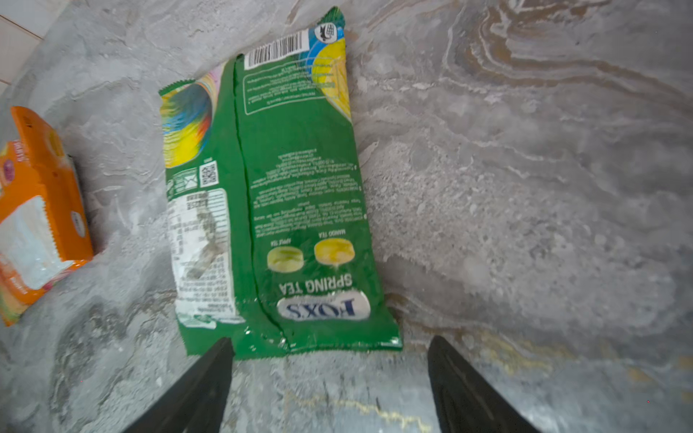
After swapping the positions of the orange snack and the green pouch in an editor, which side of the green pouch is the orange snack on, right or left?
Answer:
right
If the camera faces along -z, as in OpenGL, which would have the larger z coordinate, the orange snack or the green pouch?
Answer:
the green pouch
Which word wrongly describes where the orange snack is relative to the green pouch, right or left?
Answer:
right
